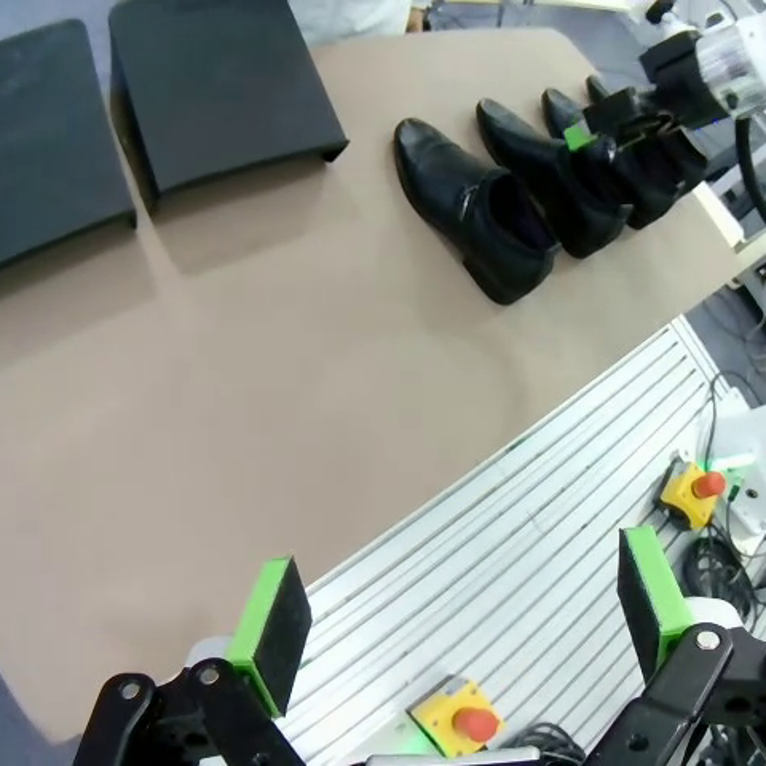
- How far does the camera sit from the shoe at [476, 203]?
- 60.5 centimetres
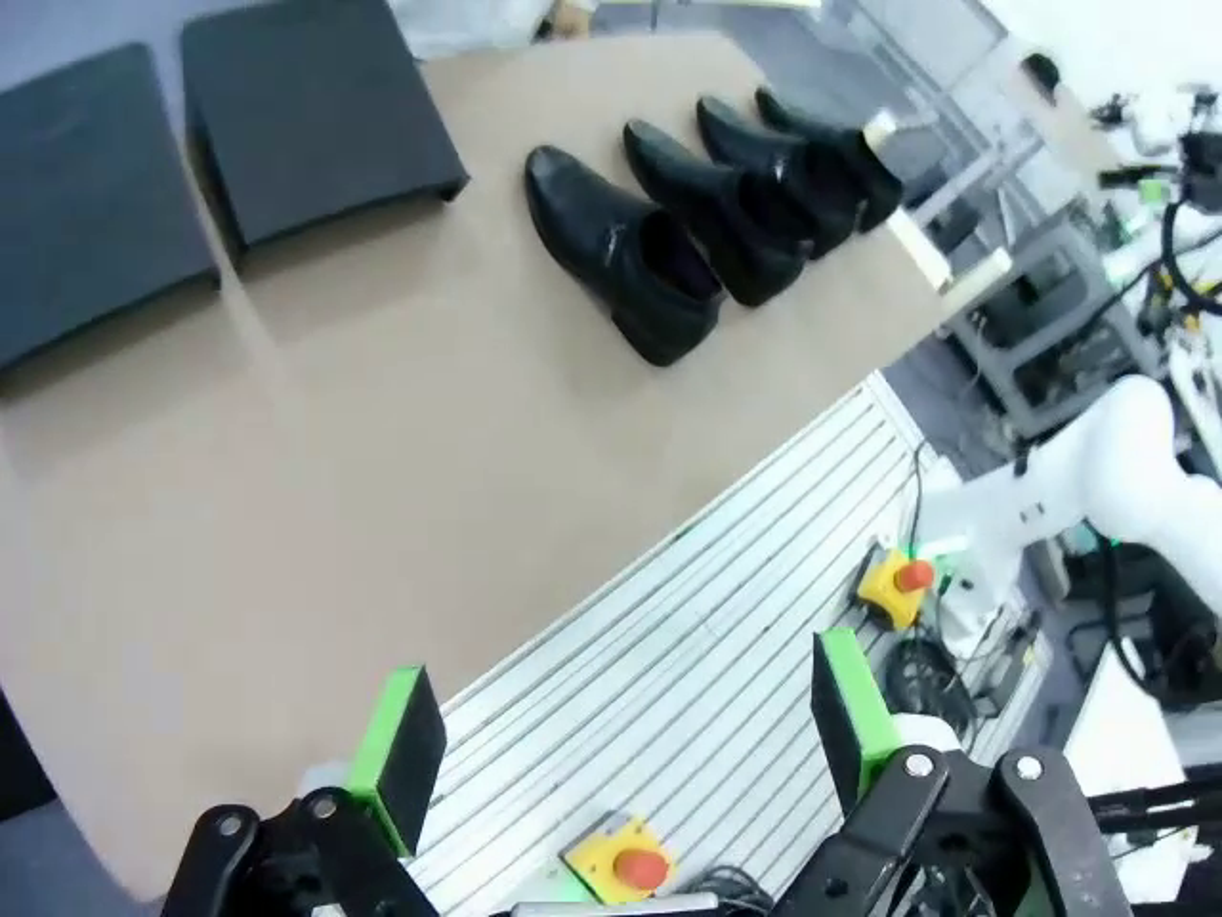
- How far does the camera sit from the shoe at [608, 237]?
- 61.2 centimetres
